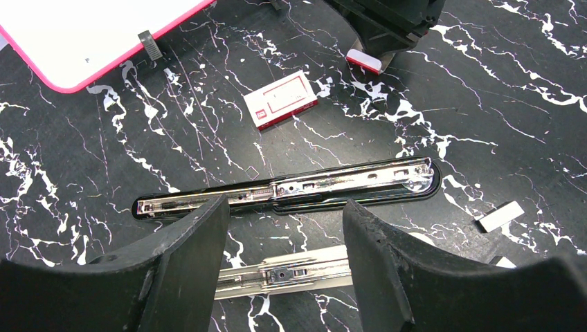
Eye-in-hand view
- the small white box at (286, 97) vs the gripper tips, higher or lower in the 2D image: higher
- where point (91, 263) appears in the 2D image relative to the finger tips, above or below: below
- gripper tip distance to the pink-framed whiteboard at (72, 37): 12 in
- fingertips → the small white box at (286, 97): 7 in
